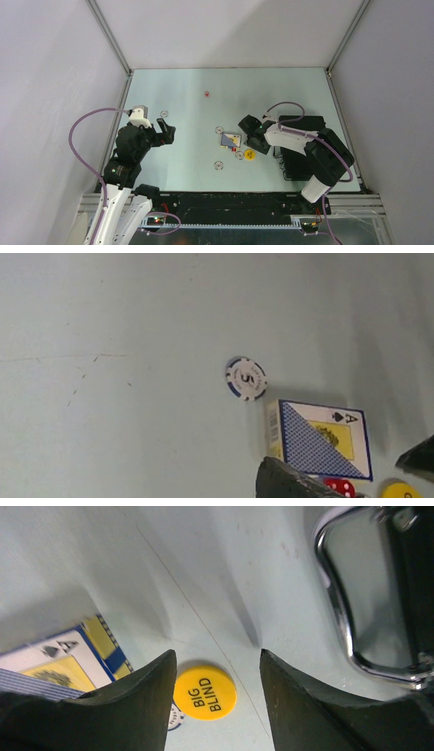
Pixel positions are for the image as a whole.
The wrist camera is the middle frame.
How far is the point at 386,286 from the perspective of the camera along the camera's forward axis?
0.588 meters

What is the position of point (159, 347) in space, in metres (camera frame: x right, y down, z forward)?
(-0.051, -0.024, 0.425)

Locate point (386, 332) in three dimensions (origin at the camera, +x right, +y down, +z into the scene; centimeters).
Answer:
(17.3, -4.4, 56.1)

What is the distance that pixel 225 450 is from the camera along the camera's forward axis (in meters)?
0.419

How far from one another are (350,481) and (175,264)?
255 millimetres

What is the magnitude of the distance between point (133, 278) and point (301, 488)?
0.354 metres

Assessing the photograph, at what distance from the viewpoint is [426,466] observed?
0.439m

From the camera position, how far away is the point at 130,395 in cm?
39.5

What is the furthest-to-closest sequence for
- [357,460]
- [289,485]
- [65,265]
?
1. [357,460]
2. [65,265]
3. [289,485]

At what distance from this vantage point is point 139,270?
0.443 meters

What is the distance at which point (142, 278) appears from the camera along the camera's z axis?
0.442 metres

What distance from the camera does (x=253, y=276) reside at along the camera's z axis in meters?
0.504

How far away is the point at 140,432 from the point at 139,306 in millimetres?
115

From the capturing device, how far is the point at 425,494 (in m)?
0.504

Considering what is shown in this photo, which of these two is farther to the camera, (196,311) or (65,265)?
(196,311)

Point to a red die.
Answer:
(340, 485)

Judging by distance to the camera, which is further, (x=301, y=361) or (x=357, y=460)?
(x=301, y=361)

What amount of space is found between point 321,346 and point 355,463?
4.81 inches
